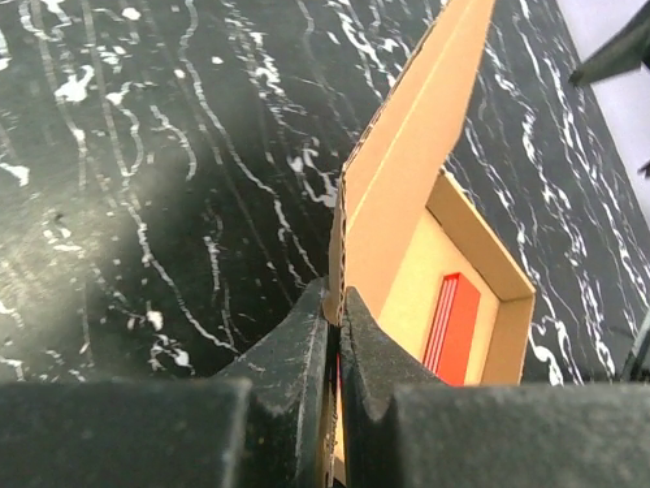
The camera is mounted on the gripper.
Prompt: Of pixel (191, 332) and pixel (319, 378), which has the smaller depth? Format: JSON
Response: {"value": "pixel (319, 378)"}

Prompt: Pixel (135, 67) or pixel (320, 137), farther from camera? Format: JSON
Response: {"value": "pixel (320, 137)"}

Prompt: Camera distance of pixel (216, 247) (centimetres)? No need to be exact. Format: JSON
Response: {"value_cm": 26}

